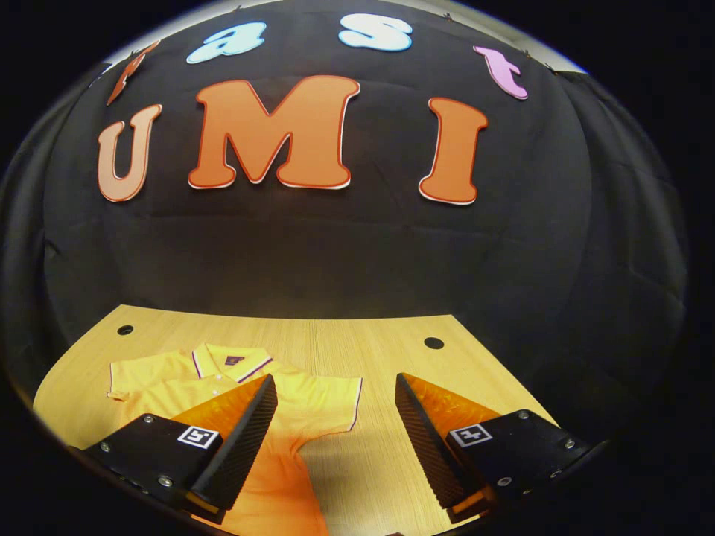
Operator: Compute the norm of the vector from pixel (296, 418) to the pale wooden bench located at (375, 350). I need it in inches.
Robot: 9.7 in
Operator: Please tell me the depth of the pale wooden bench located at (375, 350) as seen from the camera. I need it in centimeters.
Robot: 49.1 cm
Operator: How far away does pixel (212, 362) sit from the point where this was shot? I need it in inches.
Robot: 14.5 in
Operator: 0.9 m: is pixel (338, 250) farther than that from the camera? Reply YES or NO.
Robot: NO
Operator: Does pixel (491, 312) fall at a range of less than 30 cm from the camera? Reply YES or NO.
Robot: NO
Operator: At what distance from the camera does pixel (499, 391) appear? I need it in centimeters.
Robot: 34.9 cm
